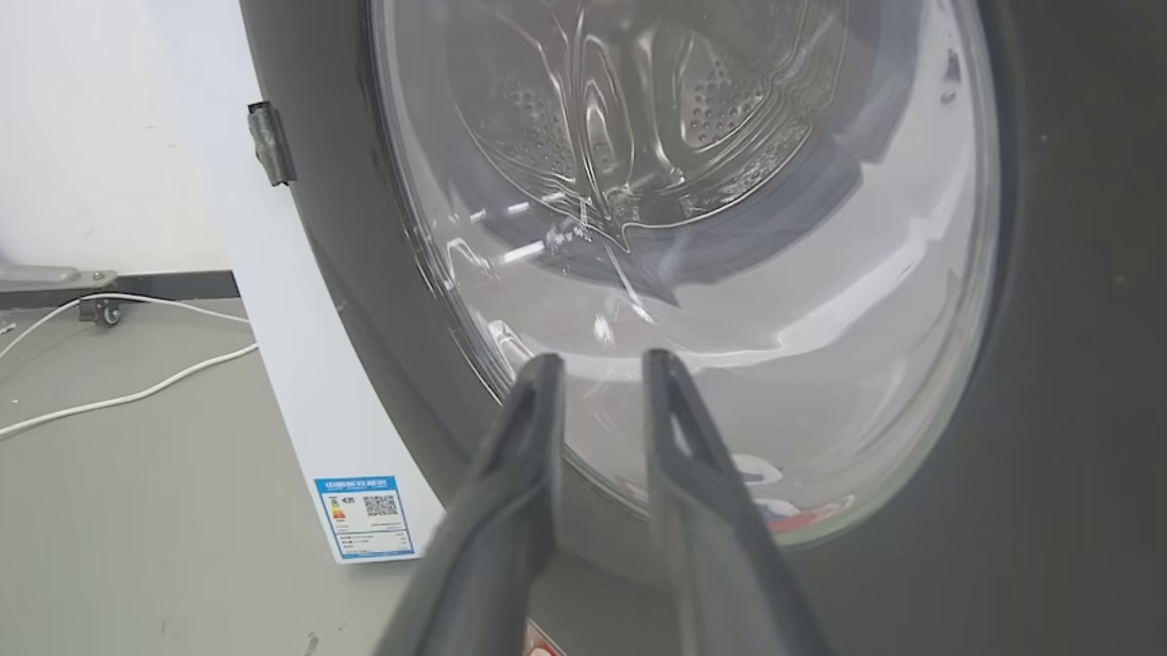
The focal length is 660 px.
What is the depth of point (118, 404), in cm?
87.2
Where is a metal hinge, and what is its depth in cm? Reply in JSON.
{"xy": [262, 114], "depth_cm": 36.7}
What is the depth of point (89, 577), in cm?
64.9
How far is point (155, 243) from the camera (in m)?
1.031
